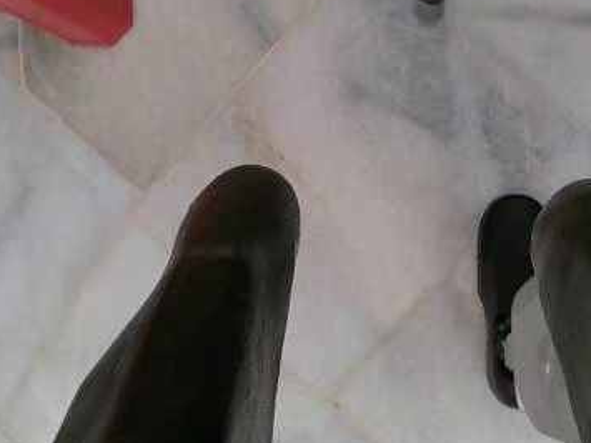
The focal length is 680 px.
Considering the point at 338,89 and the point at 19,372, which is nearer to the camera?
the point at 338,89

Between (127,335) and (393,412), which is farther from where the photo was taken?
(393,412)

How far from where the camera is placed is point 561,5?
1.941 feet

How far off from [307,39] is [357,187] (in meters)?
0.15

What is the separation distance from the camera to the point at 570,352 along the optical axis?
0.302ft

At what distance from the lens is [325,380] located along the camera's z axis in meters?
0.65

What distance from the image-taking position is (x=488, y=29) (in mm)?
605

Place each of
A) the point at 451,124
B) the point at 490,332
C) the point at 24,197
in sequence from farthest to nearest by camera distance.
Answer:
1. the point at 24,197
2. the point at 451,124
3. the point at 490,332

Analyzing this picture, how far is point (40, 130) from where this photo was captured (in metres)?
0.70

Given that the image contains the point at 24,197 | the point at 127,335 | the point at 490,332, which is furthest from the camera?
the point at 24,197

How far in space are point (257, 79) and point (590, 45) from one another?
1.048 ft

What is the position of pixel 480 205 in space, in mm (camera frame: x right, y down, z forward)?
(174, -16, 616)

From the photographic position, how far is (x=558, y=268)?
0.308ft

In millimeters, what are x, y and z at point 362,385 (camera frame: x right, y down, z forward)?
(65, 156, 646)

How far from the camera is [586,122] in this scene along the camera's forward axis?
59.4 centimetres

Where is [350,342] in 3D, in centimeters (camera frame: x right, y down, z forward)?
(5.3, 11.5, 64.7)

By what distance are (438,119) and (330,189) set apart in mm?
123

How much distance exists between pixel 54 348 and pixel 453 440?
0.41m

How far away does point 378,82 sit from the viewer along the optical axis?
2.061 feet

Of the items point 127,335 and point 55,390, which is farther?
point 55,390

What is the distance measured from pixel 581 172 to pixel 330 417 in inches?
13.18

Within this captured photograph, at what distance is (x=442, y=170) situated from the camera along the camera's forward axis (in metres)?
0.62

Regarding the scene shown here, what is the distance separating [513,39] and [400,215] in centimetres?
19.9
